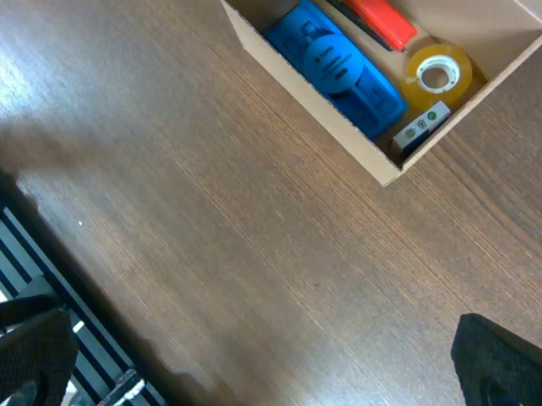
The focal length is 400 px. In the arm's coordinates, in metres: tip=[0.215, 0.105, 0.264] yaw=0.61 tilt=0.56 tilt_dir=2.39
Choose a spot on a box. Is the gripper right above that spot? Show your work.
Box: pixel (492, 7)
Going straight down, the gripper lands at: (306, 256)
Error right in the image ≈ 0.137 m
Error up in the image ≈ 0.182 m
Image right, in the arm's axes = (cos(yaw), sin(yaw)) = (cos(0.61), sin(0.61)) = (0.820, 0.573)
Image up, in the arm's axes = (-sin(yaw), cos(yaw)) = (-0.573, 0.820)
Move = error right * image right + error up * image up = 0.137 * (0.820, 0.573) + 0.182 * (-0.573, 0.820) = (0.008, 0.228) m
New position = tip + move = (0.215, 0.105) + (0.008, 0.228) = (0.223, 0.333) m
Length of the move = sqrt(0.008^2 + 0.228^2) = 0.228 m
Lined up (within 0.02 m)? 0.228 >= 0.02, so no
